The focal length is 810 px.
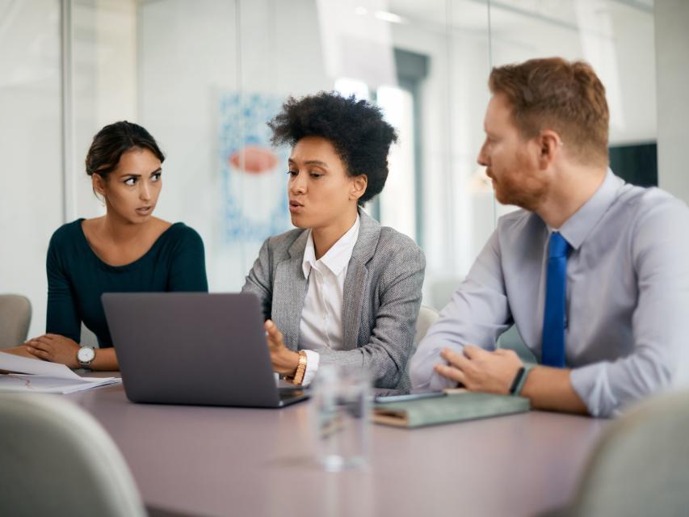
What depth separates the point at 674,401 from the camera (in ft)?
2.63

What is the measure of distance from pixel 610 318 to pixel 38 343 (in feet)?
5.28

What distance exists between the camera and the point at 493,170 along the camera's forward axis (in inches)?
72.4

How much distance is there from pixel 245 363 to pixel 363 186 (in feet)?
3.59

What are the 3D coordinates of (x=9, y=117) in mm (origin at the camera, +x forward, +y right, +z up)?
(5696, -2363, 994)

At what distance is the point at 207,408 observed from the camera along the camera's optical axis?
5.38ft

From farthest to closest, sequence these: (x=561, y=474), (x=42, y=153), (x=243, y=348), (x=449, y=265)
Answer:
(x=42, y=153), (x=449, y=265), (x=243, y=348), (x=561, y=474)

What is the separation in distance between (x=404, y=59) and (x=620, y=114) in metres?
1.27

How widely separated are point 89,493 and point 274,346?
0.99 m

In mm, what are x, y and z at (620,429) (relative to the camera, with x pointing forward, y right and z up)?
(791, 267, -165)

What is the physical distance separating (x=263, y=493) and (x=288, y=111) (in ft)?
5.70

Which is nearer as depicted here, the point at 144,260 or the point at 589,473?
the point at 589,473

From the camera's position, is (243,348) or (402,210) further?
(402,210)

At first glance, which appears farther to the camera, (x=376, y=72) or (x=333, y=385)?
(x=376, y=72)

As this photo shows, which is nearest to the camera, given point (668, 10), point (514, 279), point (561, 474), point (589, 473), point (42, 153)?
point (589, 473)

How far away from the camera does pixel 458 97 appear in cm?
402

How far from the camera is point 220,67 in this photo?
205 inches

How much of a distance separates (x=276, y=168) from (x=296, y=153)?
2.62m

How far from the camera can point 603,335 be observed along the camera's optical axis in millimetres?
1694

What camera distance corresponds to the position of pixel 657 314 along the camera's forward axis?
1472mm

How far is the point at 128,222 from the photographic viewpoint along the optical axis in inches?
114

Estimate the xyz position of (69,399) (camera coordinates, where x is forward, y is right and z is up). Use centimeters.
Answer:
(180, -61, -31)

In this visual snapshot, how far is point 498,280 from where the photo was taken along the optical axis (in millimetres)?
1944
